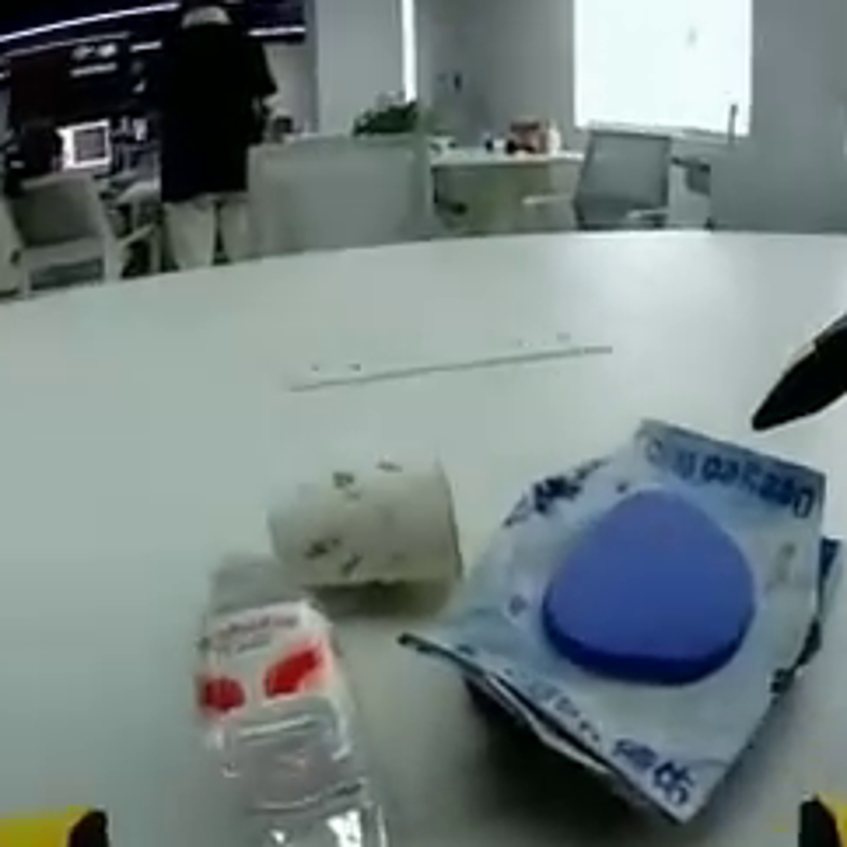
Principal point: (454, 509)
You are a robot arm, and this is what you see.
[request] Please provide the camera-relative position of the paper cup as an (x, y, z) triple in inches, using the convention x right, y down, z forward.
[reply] (-1.4, 0.6, 12.3)
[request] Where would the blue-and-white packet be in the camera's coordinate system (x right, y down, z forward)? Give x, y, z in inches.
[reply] (2.5, 3.1, 8.4)
